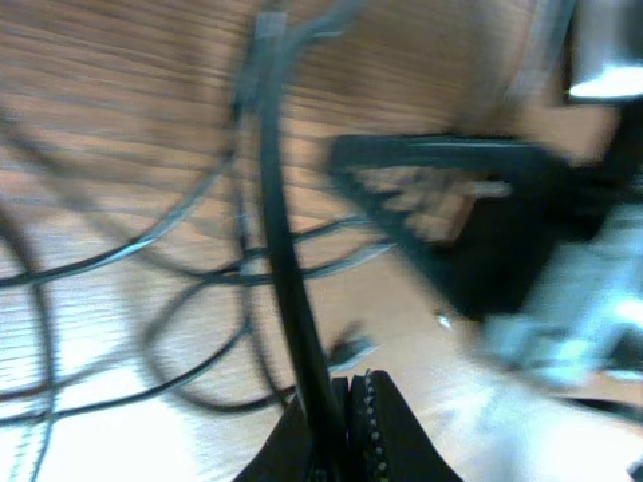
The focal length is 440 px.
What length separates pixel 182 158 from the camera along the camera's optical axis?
23.4cm

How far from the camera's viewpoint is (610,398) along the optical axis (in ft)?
2.00

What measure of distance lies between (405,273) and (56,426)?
0.24m

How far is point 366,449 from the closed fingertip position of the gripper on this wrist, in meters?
0.03

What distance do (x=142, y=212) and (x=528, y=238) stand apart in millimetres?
181

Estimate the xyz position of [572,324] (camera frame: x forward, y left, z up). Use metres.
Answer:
(0.126, -0.076, -0.025)

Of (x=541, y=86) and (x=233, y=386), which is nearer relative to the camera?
(x=233, y=386)

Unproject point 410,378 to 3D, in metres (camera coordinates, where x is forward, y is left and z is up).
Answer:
(0.357, -0.074, -0.114)

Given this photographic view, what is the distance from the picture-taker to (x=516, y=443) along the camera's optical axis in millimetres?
471

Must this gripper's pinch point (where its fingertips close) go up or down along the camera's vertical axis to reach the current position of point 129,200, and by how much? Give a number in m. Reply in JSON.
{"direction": "up", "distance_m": 0.054}

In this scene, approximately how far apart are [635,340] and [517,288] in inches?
1.73

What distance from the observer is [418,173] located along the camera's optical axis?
12.41 inches

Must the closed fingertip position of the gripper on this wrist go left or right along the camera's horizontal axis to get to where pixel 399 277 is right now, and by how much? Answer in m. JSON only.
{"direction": "right", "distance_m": 0.056}

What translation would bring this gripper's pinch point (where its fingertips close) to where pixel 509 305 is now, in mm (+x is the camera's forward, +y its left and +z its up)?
(42, -56, 13)

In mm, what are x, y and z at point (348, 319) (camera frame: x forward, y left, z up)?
(312, -20, -56)

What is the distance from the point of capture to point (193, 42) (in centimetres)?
23.0

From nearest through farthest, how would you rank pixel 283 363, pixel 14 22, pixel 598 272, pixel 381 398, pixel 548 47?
pixel 381 398 < pixel 598 272 < pixel 14 22 < pixel 283 363 < pixel 548 47

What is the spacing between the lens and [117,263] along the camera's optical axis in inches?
8.78

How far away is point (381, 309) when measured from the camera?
0.33 m

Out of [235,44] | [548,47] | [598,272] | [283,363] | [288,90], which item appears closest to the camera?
[598,272]

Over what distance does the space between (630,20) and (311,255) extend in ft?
0.67

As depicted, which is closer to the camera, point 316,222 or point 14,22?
point 14,22

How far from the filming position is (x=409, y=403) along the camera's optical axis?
1.184ft

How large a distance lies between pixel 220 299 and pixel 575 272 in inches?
7.41

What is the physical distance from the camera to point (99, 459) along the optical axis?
229 millimetres

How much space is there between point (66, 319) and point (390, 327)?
8.51 inches

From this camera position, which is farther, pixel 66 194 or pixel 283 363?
pixel 283 363
